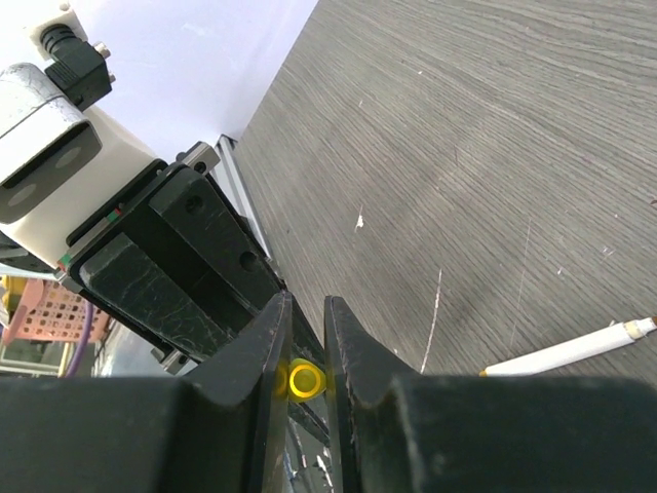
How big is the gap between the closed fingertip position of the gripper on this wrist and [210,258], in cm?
4.9

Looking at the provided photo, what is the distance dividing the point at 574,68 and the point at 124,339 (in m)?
0.769

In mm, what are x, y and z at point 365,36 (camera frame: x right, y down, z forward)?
(36, -205, 436)

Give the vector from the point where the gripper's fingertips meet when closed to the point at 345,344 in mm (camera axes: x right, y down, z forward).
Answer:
(11, 2, -51)

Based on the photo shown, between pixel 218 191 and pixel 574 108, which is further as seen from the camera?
pixel 574 108

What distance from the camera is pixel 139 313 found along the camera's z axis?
16.4 cm

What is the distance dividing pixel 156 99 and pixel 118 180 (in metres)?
0.500

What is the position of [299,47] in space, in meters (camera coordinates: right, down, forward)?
(-0.037, -0.247, 0.554)

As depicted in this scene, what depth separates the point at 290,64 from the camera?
22.09 inches

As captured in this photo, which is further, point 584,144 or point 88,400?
point 584,144

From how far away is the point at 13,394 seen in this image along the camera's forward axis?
0.107 ft

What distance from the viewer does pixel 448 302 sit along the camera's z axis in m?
0.271

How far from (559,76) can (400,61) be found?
0.154m

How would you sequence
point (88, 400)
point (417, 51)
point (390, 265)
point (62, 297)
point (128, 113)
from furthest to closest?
point (62, 297)
point (128, 113)
point (417, 51)
point (390, 265)
point (88, 400)

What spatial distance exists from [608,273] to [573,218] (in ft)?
0.112

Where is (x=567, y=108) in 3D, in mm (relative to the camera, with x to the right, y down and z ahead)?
(131, -76, 247)

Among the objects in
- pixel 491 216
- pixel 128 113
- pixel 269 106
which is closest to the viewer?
pixel 491 216

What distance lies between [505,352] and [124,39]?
569 millimetres

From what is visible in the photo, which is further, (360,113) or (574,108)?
(360,113)

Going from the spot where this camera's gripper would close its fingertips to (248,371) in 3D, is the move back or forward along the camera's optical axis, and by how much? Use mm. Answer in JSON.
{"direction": "back", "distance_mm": 67}

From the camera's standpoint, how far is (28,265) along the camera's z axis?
281 mm

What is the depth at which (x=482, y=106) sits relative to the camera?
0.295m

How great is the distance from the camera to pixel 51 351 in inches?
156.62

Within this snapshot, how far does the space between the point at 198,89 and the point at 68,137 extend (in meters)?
0.539

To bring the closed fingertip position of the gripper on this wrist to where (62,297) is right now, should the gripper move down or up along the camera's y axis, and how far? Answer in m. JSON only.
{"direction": "down", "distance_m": 0.076}

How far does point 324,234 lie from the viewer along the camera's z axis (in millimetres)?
393

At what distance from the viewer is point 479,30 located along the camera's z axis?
0.317 metres
